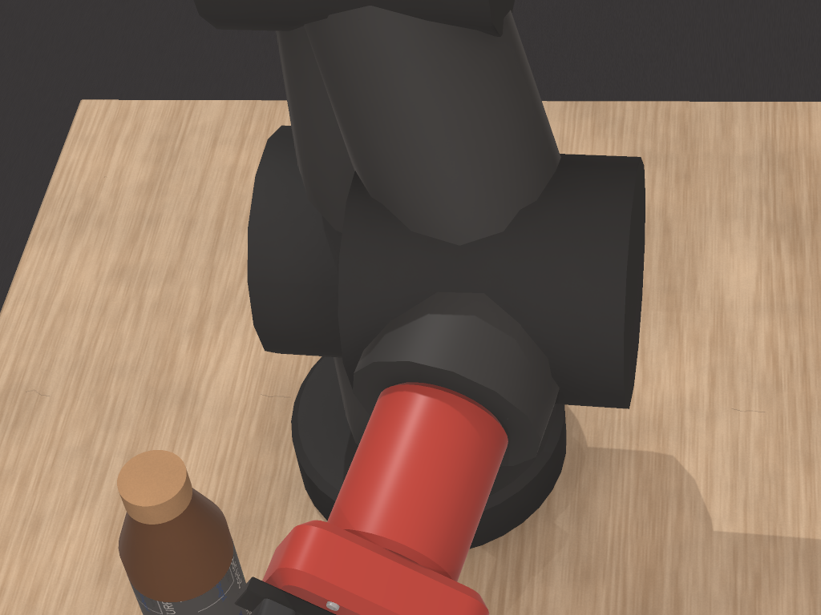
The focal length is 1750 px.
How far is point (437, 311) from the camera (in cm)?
69.9
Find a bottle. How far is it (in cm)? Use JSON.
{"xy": [175, 541], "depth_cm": 75.1}
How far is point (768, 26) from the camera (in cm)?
206.3
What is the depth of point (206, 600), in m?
0.775
